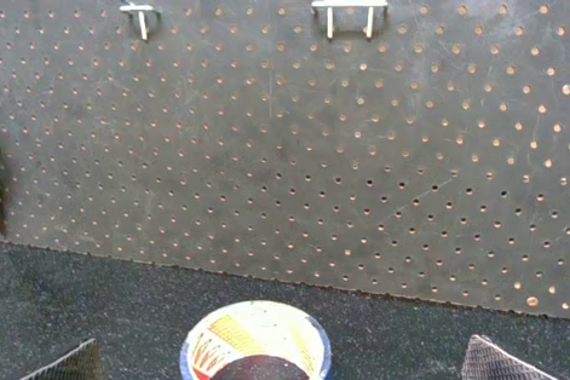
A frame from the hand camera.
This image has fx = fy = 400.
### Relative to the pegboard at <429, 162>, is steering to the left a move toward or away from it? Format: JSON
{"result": "away from"}

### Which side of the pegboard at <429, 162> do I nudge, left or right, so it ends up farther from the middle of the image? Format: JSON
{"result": "left"}

